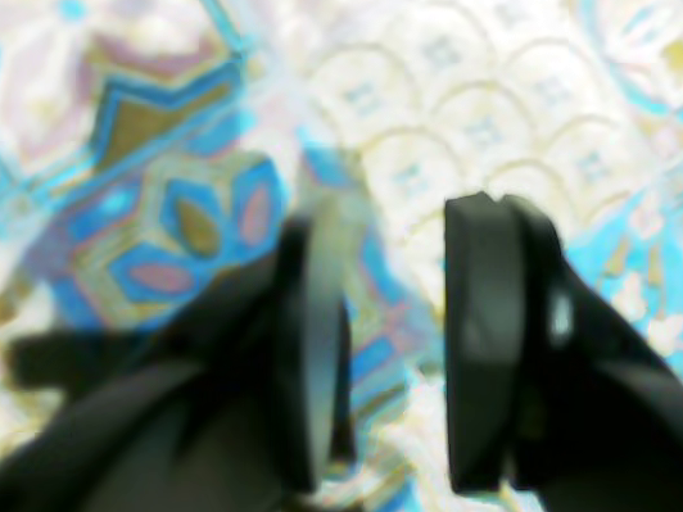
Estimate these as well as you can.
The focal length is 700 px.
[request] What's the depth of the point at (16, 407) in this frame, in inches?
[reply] about 7.6 inches
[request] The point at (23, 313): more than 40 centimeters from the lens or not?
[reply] no
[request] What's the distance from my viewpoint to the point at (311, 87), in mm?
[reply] about 210 millimeters
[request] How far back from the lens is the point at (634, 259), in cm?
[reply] about 22.7 centimeters
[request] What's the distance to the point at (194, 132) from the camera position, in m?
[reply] about 0.204 meters
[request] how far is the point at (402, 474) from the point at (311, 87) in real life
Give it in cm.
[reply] about 11.9 centimeters
